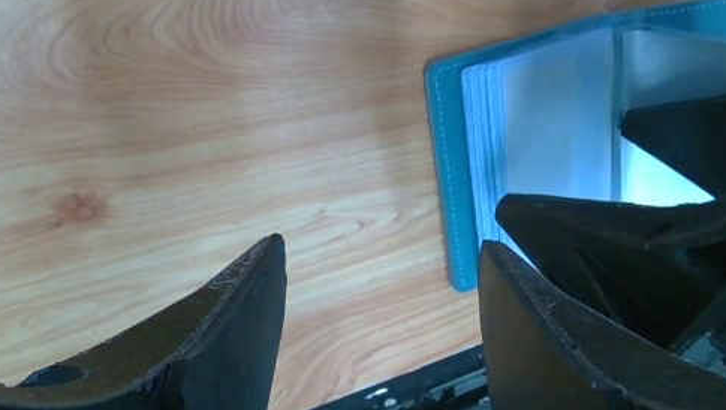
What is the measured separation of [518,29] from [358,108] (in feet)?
0.23

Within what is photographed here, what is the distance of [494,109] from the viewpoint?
0.24 m

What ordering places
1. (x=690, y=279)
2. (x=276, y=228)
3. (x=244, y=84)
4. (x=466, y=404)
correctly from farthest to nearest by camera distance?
1. (x=466, y=404)
2. (x=276, y=228)
3. (x=244, y=84)
4. (x=690, y=279)

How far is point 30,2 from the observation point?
0.18 m

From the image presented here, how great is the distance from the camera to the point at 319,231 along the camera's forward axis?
24.9cm

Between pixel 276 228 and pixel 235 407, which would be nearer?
pixel 235 407

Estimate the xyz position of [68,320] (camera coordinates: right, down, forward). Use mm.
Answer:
(-101, 39, 226)

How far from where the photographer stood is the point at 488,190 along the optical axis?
259mm

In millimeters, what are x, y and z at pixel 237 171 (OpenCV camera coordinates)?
(-44, -12, 227)

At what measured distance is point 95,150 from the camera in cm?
20.7

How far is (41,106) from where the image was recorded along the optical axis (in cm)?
19.6

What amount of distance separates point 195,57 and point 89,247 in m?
0.07

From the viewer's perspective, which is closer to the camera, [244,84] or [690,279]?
[690,279]

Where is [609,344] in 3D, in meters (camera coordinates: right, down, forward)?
(0.034, 0.019, 0.087)

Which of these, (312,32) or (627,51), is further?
(627,51)

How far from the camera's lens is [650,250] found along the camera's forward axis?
17.4 cm

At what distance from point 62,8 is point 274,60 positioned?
0.07m

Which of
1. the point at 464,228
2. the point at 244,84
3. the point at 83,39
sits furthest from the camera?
the point at 464,228

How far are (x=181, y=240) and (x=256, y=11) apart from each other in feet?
0.27

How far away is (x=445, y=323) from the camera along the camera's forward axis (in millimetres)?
292

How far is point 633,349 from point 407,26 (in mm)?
167

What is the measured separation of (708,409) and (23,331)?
0.22m

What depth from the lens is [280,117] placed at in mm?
225
